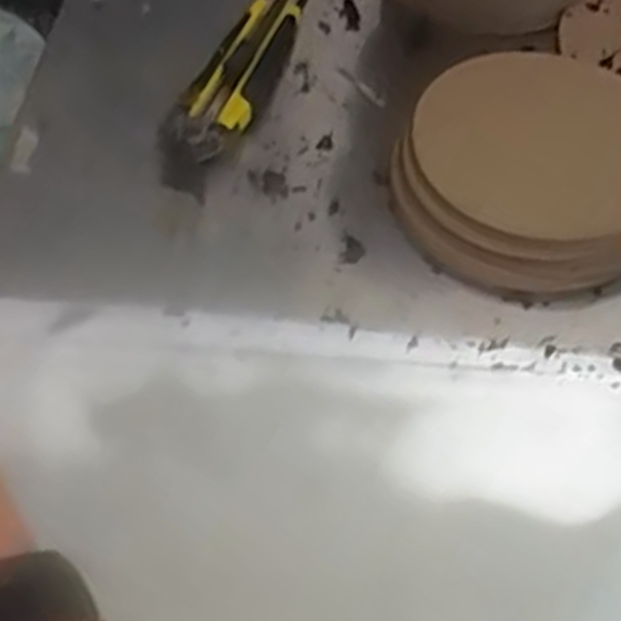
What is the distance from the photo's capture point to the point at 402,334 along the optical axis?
484 mm

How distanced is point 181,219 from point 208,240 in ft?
0.065

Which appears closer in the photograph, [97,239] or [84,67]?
[97,239]

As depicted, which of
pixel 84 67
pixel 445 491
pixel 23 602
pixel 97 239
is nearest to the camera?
pixel 23 602

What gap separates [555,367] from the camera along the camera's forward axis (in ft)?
1.555

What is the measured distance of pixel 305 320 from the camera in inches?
19.18

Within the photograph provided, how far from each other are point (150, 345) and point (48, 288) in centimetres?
6.1

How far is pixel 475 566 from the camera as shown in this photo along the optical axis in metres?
0.476

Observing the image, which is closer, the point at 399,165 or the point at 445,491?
the point at 445,491

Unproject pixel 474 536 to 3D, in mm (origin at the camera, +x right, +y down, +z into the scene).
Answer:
(74, 102, 475)

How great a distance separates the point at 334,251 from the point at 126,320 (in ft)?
0.361

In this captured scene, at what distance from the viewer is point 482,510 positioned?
476mm

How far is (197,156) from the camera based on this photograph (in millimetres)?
547

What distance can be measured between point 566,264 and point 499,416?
3.15 inches

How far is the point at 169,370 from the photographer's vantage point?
483 millimetres

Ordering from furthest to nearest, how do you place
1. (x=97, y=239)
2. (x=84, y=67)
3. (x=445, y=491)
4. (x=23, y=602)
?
(x=84, y=67) > (x=97, y=239) > (x=445, y=491) > (x=23, y=602)

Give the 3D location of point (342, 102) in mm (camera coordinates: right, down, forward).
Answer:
(18, -119, 592)

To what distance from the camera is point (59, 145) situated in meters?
0.565

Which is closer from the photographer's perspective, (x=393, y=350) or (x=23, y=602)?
(x=23, y=602)

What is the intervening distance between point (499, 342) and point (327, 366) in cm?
8.0

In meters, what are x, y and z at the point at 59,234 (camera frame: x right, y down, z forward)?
(-0.128, -0.039, 0.533)

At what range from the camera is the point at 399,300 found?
502 millimetres

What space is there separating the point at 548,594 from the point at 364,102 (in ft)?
0.934
